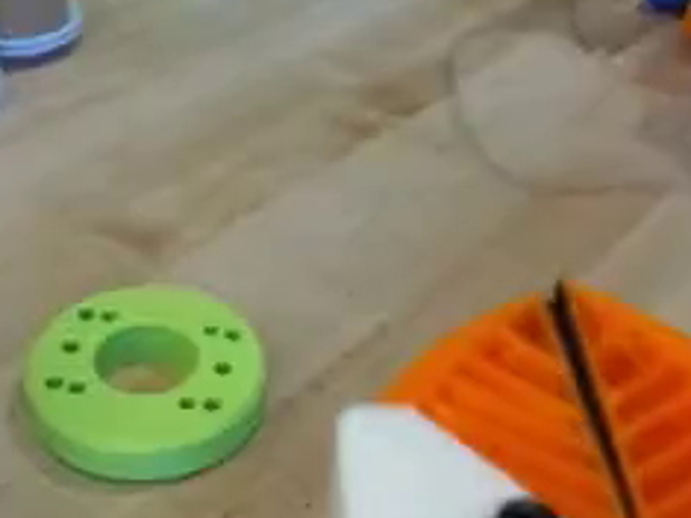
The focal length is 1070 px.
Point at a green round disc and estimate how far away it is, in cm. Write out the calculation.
Position in the image: (148, 360)
Endpoints: (24, 382), (263, 382)
Size in the image = 263 - 24 = 239 px
Real size ~ 8.5 cm
Depth = focal length * real size / size in the image = 1070 * 8.5 / 239 = 38.1 cm
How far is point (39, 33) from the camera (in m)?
0.60
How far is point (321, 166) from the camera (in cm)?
53.9
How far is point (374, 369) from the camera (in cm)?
42.2
